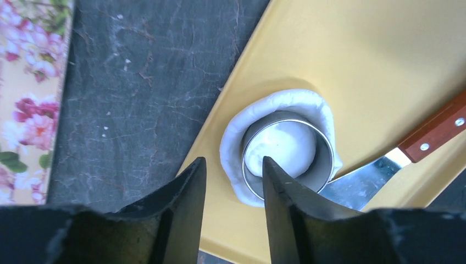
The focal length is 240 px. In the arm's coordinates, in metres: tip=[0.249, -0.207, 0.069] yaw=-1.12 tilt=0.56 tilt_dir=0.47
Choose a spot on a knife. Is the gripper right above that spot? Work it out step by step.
Knife: pixel (350, 191)
Spot straight below the gripper: (234, 140)
Gap right in the image ≈ 0.110 m
Gap up in the image ≈ -0.060 m
Image right, in the arm's axes = (cos(yaw), sin(yaw)) = (cos(-1.12), sin(-1.12)) = (0.436, -0.900)
Image up, in the arm's axes = (-sin(yaw), cos(yaw)) = (0.900, 0.436)
Move = gap right × image right + gap up × image up = 0.110 × (0.436, -0.900) + (-0.060) × (0.900, 0.436) = (-0.006, -0.125) m
Goal = tip + move = (0.249, -0.207) + (-0.006, -0.125) = (0.243, -0.332) m
Length of the move = √((-0.006)² + (-0.125)²) = 0.125 m
Lined up (within 0.02 m)? 0.125 ≥ 0.02, so no
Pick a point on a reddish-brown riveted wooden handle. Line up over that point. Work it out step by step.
Reddish-brown riveted wooden handle: pixel (444, 125)
Spot straight below the gripper: (234, 140)
Gap right in the image ≈ 0.169 m
Gap up in the image ≈ 0.010 m
Image right, in the arm's axes = (cos(yaw), sin(yaw)) = (cos(-1.12), sin(-1.12)) = (0.436, -0.900)
Image up, in the arm's axes = (-sin(yaw), cos(yaw)) = (0.900, 0.436)
Move = gap right × image right + gap up × image up = 0.169 × (0.436, -0.900) + 0.010 × (0.900, 0.436) = (0.083, -0.148) m
Goal = tip + move = (0.249, -0.207) + (0.083, -0.148) = (0.332, -0.355) m
Length of the move = √(0.083² + (-0.148)²) = 0.170 m
Lined up before moving (within 0.02 m)? 0.170 ≥ 0.02, so no
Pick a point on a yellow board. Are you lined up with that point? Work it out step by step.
Yellow board: pixel (374, 52)
Spot straight below the gripper: (234, 140)
Gap right in the image ≈ 0.110 m
Gap up in the image ≈ 0.066 m
Image right, in the arm's axes = (cos(yaw), sin(yaw)) = (cos(-1.12), sin(-1.12)) = (0.436, -0.900)
Image up, in the arm's axes = (-sin(yaw), cos(yaw)) = (0.900, 0.436)
Move = gap right × image right + gap up × image up = 0.110 × (0.436, -0.900) + 0.066 × (0.900, 0.436) = (0.107, -0.070) m
Goal = tip + move = (0.249, -0.207) + (0.107, -0.070) = (0.356, -0.277) m
Length of the move = √(0.107² + (-0.070)²) = 0.128 m
Lined up (within 0.02 m)? 0.128 ≥ 0.02, so no
